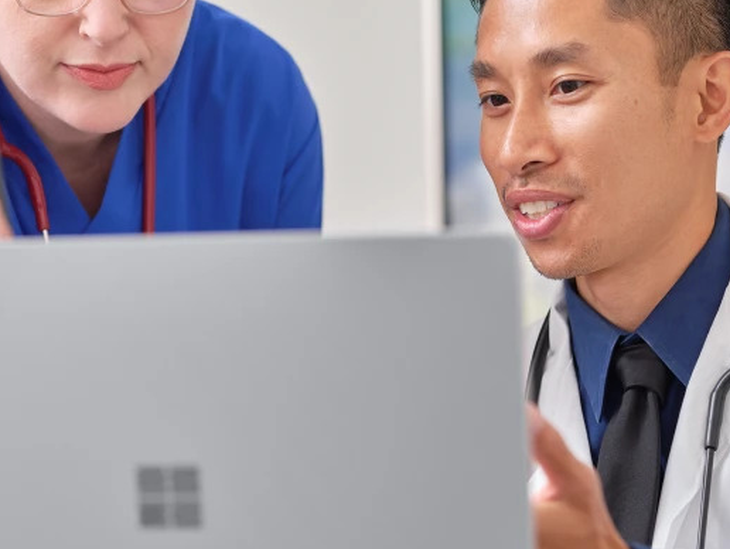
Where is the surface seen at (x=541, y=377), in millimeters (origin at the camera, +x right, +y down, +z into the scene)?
(178, 104, 1601)

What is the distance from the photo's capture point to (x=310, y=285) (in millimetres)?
735

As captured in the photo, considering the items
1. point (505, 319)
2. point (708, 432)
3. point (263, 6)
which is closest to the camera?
point (505, 319)

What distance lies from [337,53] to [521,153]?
1324 millimetres

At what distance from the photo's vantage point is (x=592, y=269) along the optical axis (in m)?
1.58

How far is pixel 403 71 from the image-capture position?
2.81m

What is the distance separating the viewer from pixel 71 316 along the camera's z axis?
29.7 inches

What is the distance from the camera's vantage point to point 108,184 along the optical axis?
1.51 m

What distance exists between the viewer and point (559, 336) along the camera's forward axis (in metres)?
1.62

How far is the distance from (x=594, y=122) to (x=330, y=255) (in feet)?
2.96

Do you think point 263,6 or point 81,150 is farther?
point 263,6

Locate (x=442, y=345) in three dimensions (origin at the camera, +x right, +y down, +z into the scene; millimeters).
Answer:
(36, 33, 730)

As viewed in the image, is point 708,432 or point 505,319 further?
point 708,432

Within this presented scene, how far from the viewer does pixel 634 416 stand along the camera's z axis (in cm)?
146

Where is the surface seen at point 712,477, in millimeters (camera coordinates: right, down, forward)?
(306, 179, 1396)

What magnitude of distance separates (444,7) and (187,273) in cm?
206

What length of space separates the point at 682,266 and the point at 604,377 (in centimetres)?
15

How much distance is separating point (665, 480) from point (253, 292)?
769mm

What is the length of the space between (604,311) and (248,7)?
1504mm

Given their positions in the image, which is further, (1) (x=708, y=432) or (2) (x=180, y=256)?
(1) (x=708, y=432)

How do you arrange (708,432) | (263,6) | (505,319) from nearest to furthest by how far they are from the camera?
(505,319) → (708,432) → (263,6)

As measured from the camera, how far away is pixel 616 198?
1.58 metres

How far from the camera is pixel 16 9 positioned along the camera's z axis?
1321mm
